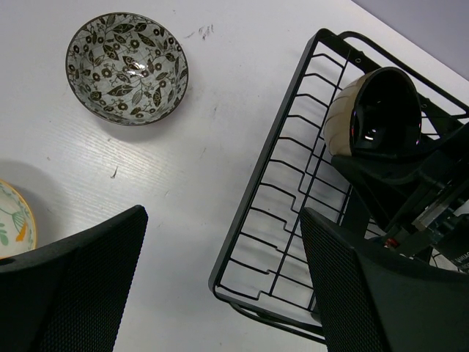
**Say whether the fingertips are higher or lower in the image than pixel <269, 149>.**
Lower.

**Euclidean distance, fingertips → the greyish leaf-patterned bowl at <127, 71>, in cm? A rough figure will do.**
Roughly 26 cm.

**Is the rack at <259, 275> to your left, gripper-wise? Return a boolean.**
False

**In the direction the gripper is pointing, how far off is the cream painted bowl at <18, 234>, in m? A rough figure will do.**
Roughly 0.06 m.

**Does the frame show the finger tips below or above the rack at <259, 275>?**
Above.

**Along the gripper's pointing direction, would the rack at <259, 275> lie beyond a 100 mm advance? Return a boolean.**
False

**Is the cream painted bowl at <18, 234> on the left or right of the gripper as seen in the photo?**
Left.

